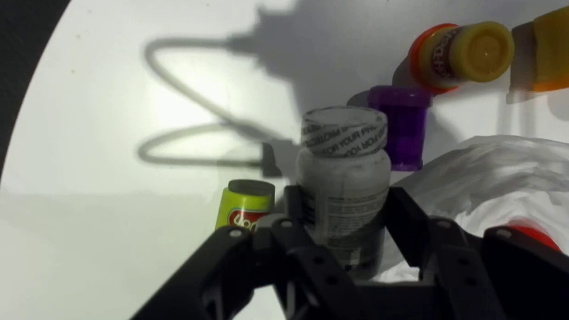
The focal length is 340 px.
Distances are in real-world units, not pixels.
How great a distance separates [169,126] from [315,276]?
0.684ft

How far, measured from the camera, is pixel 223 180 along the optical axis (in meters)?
0.277

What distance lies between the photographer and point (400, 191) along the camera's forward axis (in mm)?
157

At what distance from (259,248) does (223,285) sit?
22 millimetres

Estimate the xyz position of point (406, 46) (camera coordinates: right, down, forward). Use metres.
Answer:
(0.096, -0.089, 0.266)

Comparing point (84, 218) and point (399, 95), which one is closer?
point (399, 95)

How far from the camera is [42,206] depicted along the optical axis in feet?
0.884

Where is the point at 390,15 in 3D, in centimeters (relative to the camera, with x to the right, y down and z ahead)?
(8.1, -11.1, 25.9)

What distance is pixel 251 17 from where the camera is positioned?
9.89 inches

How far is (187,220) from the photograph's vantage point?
0.282 meters

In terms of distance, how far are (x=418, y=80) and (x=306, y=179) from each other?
0.166m

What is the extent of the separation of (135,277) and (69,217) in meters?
0.074

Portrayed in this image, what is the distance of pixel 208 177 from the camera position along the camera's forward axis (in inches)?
10.84

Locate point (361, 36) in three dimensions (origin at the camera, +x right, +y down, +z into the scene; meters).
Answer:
(0.059, -0.095, 0.261)

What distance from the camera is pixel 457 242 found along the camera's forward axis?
4.46 inches

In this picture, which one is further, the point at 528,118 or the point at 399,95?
the point at 528,118

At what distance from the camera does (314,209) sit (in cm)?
15.7

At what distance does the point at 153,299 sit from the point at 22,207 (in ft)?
0.825

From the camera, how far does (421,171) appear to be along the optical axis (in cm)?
28.9

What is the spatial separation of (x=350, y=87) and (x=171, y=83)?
5.50 inches

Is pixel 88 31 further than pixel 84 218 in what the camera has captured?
No
